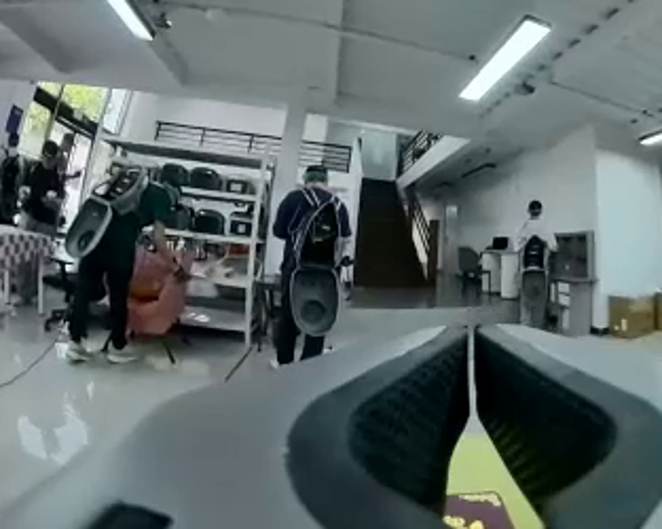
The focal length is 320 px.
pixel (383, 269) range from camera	5.817 m
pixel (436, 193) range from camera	6.354 m
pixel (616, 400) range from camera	0.058 m
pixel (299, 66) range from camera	2.998 m
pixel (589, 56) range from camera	1.461 m
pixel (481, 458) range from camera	0.536 m
